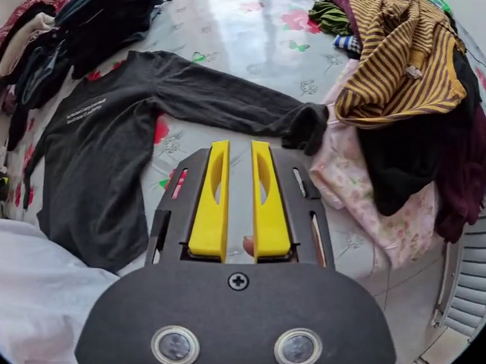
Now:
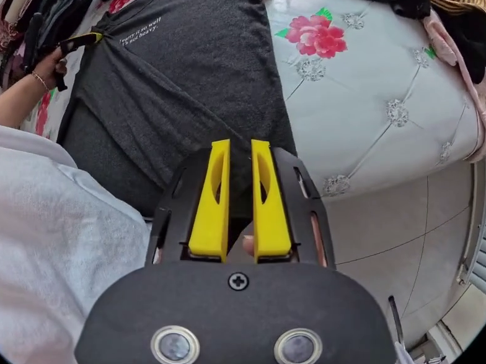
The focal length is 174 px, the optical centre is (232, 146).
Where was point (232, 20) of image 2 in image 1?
[136, 162]
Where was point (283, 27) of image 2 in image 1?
[163, 178]
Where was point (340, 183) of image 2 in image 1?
hidden
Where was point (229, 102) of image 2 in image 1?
[125, 231]
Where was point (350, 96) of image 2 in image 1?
hidden
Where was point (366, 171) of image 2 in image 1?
hidden
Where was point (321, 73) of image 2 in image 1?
hidden
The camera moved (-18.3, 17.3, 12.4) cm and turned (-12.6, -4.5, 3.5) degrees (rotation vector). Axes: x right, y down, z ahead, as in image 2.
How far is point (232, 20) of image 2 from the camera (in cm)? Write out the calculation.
Match in image 1: (136, 162)
Lens distortion: too large to triangulate
Depth by eye ≈ 24.0 cm
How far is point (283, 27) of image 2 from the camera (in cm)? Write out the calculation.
Match in image 1: (163, 178)
Lens distortion: too large to triangulate
Depth by eye ≈ 21.7 cm
